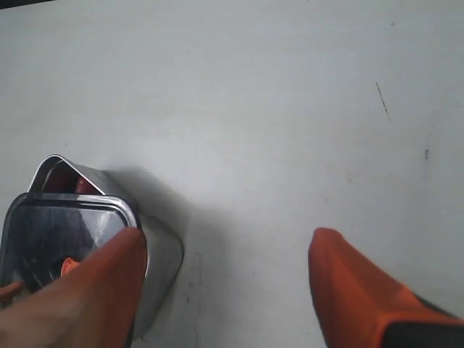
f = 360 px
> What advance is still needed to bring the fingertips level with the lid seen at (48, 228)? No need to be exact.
9 inches.
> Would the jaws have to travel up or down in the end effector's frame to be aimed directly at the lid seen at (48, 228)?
Down.
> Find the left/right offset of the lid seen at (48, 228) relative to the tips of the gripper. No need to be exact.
8 inches to the left.
